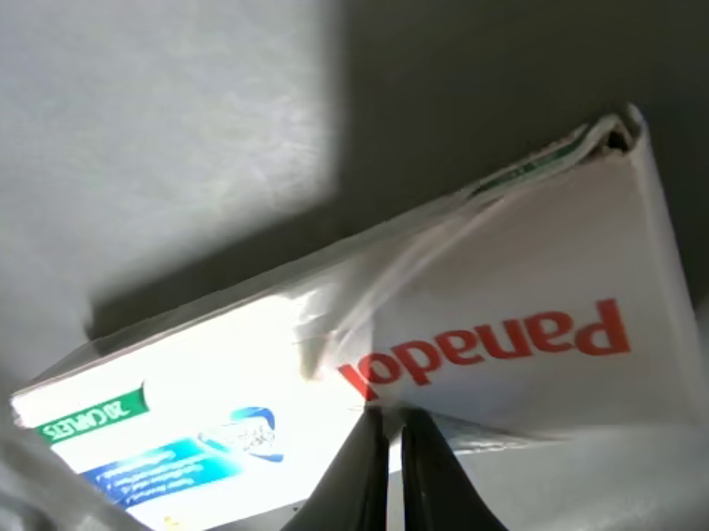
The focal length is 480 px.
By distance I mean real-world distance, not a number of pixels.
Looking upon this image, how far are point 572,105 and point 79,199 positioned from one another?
0.096 meters

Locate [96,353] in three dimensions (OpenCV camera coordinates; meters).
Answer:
(-0.052, 0.018, 0.101)

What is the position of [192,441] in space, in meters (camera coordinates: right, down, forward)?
(-0.033, 0.036, 0.100)

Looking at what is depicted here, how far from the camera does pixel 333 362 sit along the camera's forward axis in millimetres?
86

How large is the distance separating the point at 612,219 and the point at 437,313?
29 mm

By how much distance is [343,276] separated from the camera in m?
0.078

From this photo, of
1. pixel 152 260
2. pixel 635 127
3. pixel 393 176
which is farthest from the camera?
pixel 152 260

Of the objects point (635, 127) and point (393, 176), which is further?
point (393, 176)

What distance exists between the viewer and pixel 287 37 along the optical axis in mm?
78

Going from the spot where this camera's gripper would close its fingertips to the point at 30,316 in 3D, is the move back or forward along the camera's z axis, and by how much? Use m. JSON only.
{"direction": "forward", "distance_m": 0.027}

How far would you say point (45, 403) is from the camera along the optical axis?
0.099 m

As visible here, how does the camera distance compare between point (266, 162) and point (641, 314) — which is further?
point (266, 162)

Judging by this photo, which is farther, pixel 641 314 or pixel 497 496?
pixel 497 496

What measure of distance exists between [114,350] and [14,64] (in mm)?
55

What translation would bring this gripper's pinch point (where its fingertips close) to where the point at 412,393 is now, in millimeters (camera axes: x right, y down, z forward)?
(5, -11, -9)

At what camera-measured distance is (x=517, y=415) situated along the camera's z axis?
0.084m

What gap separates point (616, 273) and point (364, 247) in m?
0.038

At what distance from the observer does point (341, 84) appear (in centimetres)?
8.0

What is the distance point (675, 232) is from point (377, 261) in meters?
0.052

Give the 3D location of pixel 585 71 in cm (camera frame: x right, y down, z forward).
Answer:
(3.6, -3.0, 7.1)

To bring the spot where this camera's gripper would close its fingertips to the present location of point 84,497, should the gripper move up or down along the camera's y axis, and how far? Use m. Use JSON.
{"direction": "down", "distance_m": 0.040}

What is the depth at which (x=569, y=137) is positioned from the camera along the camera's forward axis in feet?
0.237

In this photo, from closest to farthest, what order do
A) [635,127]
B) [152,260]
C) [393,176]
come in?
[635,127] → [393,176] → [152,260]

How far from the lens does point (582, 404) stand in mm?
80

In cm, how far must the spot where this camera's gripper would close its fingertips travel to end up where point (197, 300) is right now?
4.9

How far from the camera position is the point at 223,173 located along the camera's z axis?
93 millimetres

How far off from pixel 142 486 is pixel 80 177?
0.067m
